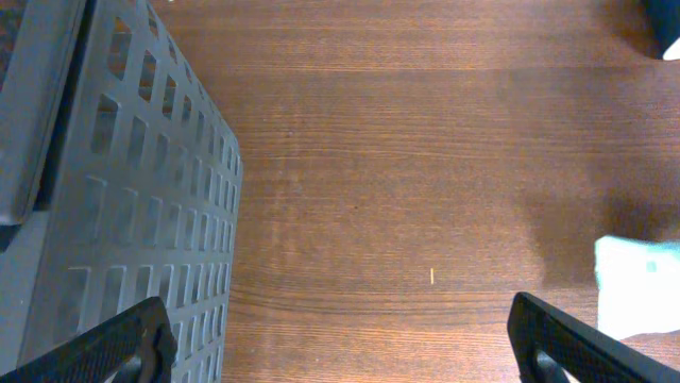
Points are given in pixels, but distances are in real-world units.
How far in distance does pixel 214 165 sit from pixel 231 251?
0.360 ft

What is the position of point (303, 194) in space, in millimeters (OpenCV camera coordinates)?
(-41, 2, 374)

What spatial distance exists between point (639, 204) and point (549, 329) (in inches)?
14.63

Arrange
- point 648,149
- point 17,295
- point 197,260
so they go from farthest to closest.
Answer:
1. point 648,149
2. point 197,260
3. point 17,295

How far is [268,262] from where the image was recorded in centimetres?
36.1

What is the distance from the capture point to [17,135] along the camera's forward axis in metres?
0.113

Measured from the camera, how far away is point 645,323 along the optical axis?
317 mm

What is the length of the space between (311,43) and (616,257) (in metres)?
0.386

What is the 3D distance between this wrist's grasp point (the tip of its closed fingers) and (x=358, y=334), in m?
0.268

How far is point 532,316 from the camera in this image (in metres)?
0.081

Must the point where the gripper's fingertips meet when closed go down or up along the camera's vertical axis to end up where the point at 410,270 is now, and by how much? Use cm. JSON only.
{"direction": "down", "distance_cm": 4.5}

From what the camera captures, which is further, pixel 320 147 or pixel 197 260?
pixel 320 147

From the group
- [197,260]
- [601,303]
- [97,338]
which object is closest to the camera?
[97,338]

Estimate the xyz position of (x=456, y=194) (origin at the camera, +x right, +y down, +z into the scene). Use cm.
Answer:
(12.0, 0.2, 36.1)

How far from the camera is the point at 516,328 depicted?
8.9cm

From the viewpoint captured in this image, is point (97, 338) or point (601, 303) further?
point (601, 303)

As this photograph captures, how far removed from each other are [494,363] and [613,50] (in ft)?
1.187

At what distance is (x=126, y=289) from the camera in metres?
0.163

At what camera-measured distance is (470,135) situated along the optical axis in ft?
1.225

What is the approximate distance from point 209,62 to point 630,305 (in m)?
0.510

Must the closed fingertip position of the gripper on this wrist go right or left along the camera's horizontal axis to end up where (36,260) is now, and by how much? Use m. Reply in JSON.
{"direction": "left", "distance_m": 0.100}

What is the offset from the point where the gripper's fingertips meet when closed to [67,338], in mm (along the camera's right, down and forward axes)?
(-101, 21, 32)

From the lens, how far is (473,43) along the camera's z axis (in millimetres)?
396

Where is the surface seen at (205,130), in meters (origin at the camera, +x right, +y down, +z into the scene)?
(-0.104, -0.047, 0.262)

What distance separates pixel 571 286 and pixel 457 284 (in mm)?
109

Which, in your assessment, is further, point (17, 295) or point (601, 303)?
point (601, 303)

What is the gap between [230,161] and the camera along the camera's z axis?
0.332 metres
